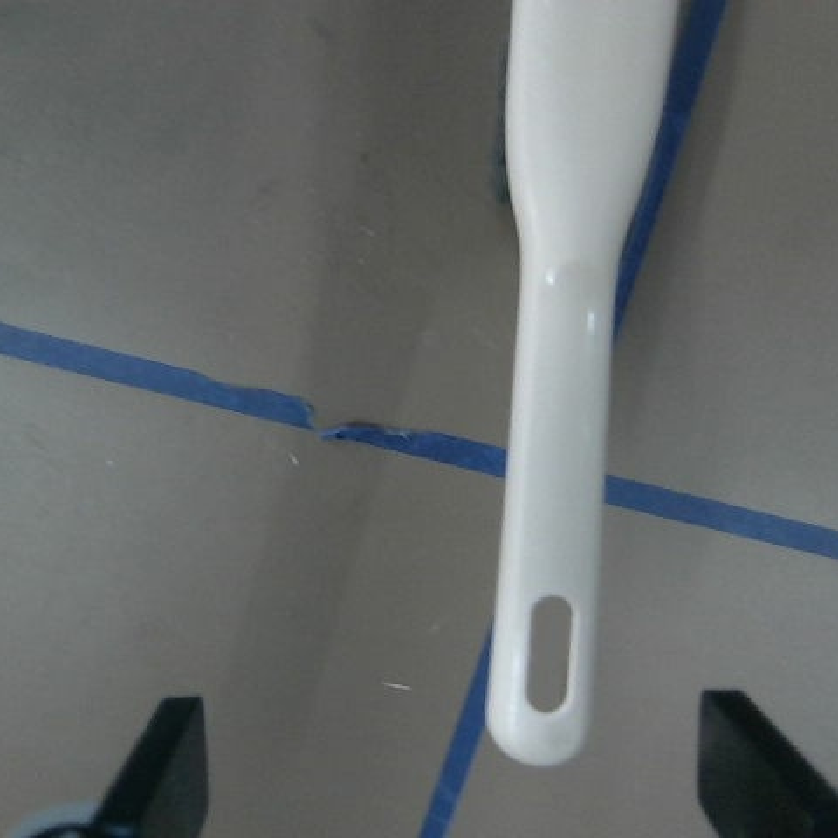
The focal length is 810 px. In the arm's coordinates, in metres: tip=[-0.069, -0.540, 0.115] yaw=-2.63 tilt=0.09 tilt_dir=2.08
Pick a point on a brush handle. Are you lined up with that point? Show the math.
Brush handle: at (587, 60)
Where the gripper would land: (424, 529)
Gap right in the picture ≈ 0.037 m
Gap up in the picture ≈ 0.135 m
Picture right, in the arm's axes = (cos(yaw), sin(yaw)) = (cos(-2.63), sin(-2.63)) = (-0.872, -0.490)
Picture up, in the arm's axes = (-sin(yaw), cos(yaw)) = (0.490, -0.872)
Move = gap right × picture right + gap up × picture up = 0.037 × (-0.872, -0.490) + 0.135 × (0.490, -0.872) = (0.034, -0.136) m
New position = tip + move = (-0.069, -0.540) + (0.034, -0.136) = (-0.035, -0.676) m
Distance to move = √(0.034² + (-0.136)²) = 0.140 m
Lined up (within 0.02 m)? 0.140 ≥ 0.02, so no
